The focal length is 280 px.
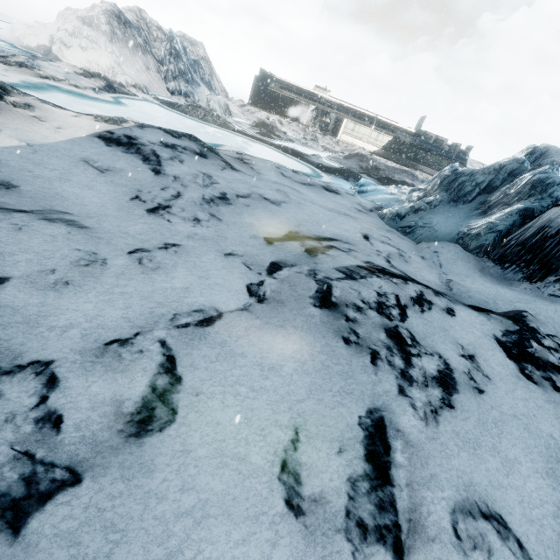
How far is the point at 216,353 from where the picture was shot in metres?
3.56

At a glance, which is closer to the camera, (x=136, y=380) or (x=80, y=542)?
(x=80, y=542)

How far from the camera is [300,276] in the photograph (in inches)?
218

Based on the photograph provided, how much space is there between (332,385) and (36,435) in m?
3.03

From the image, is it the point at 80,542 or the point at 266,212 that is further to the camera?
the point at 266,212

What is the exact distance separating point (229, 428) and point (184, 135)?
1161 centimetres

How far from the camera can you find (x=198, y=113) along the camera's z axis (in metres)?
21.1

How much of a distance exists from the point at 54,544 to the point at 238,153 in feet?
49.6

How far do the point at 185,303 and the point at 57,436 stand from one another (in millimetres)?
2082

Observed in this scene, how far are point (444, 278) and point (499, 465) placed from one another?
6.21m

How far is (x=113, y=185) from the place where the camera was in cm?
693

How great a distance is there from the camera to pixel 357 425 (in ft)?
10.8

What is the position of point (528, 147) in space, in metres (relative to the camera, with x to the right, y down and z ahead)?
(11.79, -6.30, 13.30)

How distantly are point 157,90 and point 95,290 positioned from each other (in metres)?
29.8

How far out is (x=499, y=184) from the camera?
11906 millimetres

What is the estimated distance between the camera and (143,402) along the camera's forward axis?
274cm

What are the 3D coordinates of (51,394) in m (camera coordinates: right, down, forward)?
(-2.02, 1.01, 2.47)

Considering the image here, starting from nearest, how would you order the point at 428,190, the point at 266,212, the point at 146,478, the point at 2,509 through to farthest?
the point at 2,509 → the point at 146,478 → the point at 266,212 → the point at 428,190

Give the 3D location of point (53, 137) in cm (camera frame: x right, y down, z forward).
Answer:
(-627, -394, 776)

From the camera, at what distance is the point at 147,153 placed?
884 cm

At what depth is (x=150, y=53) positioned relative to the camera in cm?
2709

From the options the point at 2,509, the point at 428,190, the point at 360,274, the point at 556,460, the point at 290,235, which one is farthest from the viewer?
the point at 428,190

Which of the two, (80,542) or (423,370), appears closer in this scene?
(80,542)
